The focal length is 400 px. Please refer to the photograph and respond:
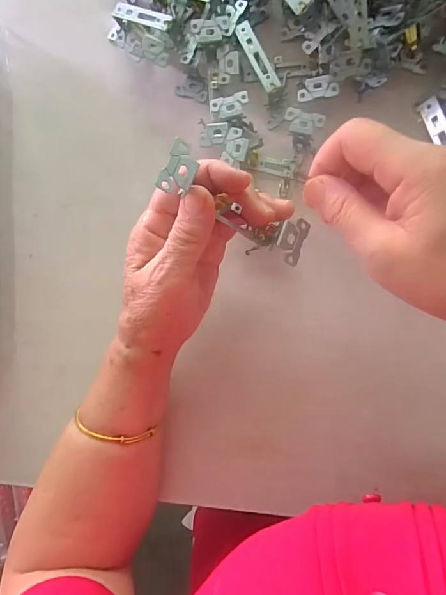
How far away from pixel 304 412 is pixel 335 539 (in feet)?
0.382

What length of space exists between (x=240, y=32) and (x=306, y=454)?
368mm

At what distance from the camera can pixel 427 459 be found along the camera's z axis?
324 mm

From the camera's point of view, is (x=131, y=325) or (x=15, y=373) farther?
(x=15, y=373)

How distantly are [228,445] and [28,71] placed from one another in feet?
1.383

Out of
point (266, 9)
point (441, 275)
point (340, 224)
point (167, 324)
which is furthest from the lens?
point (266, 9)

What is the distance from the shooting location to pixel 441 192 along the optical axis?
0.181 m

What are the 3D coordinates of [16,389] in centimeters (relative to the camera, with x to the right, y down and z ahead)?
(-19.8, 8.8, 38.1)

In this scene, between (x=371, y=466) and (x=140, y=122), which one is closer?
(x=371, y=466)

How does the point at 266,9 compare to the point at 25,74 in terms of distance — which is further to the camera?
the point at 25,74

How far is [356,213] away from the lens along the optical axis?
213 millimetres

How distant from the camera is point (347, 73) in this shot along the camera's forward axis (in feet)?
1.033

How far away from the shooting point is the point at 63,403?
0.372 metres

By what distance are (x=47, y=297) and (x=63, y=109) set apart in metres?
0.187

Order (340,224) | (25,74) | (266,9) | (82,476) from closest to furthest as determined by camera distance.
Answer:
(340,224)
(82,476)
(266,9)
(25,74)

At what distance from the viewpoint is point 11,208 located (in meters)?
0.403

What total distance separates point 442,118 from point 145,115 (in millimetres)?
256

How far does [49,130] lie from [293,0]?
254 mm

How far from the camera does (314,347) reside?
13.17 inches

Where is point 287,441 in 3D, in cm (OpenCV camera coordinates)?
(5.5, 12.4, 34.2)

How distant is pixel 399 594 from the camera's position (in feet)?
0.659

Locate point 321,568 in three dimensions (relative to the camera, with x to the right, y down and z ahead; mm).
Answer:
(53, 146, 213)

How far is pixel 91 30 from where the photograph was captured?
40.8cm
